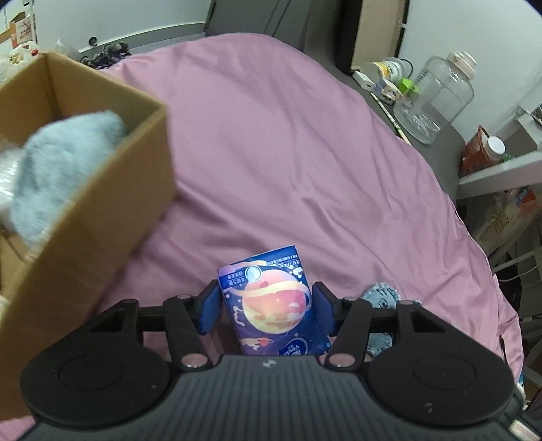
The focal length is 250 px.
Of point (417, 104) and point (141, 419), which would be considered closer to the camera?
point (141, 419)

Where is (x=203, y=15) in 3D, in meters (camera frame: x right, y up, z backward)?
(-0.364, 1.181, -1.007)

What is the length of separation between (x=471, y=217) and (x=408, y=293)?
662mm

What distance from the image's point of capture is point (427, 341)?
0.199 ft

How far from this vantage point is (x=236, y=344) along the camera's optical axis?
0.16m

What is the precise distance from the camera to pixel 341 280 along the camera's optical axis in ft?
0.67

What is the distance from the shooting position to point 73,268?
0.09m

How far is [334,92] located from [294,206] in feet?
0.68

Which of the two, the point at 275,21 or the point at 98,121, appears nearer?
the point at 98,121

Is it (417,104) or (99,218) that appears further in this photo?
(417,104)

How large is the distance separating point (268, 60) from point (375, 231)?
0.28 metres

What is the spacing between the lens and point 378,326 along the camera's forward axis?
3.51 inches

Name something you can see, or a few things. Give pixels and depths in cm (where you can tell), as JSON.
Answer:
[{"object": "fluffy light blue toy", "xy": [64, 163], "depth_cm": 9.1}, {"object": "cardboard box", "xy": [102, 204], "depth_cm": 9.6}, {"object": "tissue pack", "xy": [271, 305], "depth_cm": 12.6}, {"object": "pink sheet", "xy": [288, 153], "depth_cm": 24.3}, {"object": "big clear water jug", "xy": [437, 98]}]

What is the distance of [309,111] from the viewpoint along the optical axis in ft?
0.92

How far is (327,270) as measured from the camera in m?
0.20

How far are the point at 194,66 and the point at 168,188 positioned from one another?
201mm

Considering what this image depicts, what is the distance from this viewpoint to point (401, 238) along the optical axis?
25.2cm

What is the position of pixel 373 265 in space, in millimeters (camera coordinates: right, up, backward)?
(98, -36, -219)
